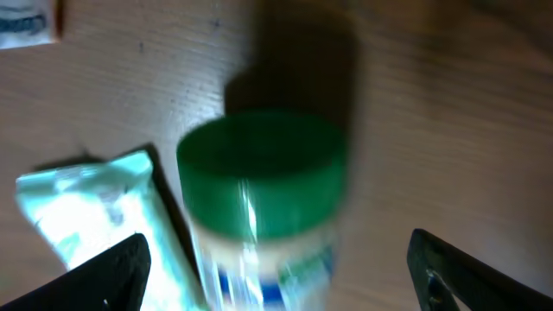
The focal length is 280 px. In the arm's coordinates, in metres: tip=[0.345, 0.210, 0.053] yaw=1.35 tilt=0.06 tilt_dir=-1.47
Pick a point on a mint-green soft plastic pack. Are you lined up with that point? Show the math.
Mint-green soft plastic pack: at (91, 203)
Spot straight below the gripper: (273, 253)
Gap right in the picture ≈ -0.105 m
Gap up in the picture ≈ -0.021 m, ignoring height (the point only appears above the landing spot because of the viewpoint)
Picture right, in the arm's axes = (cos(yaw), sin(yaw)) = (cos(1.35), sin(1.35)) = (0.219, 0.976)
Picture up, in the arm's axes = (-sin(yaw), cos(yaw)) = (-0.976, 0.219)
Move = gap right · picture right + gap up · picture up = -0.105 · (0.219, 0.976) + (-0.021) · (-0.976, 0.219) = (-0.002, -0.107) m
Goal = tip + move = (0.345, 0.210) + (-0.002, -0.107) = (0.343, 0.103) m
Distance to move = √((-0.002)² + (-0.107)²) = 0.107 m
Lined up (within 0.02 m)? 0.107 ≥ 0.02, so no
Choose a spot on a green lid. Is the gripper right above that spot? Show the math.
Green lid: at (262, 159)
Spot straight below the gripper: (273, 253)
Gap right in the picture ≈ -0.004 m
Gap up in the picture ≈ 0.029 m
Picture right, in the arm's axes = (cos(yaw), sin(yaw)) = (cos(1.35), sin(1.35)) = (0.219, 0.976)
Picture up, in the arm's axes = (-sin(yaw), cos(yaw)) = (-0.976, 0.219)
Move = gap right · picture right + gap up · picture up = -0.004 · (0.219, 0.976) + 0.029 · (-0.976, 0.219) = (-0.029, 0.002) m
Goal = tip + move = (0.345, 0.210) + (-0.029, 0.002) = (0.316, 0.212) m
Distance to move = √((-0.029)² + 0.002²) = 0.029 m
Lined up (within 0.02 m)? 0.029 ≥ 0.02, so no
